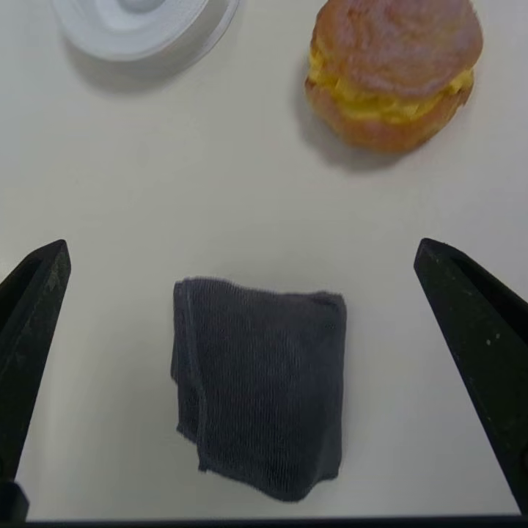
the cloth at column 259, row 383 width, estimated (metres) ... 0.09
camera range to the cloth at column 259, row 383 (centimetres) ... 23
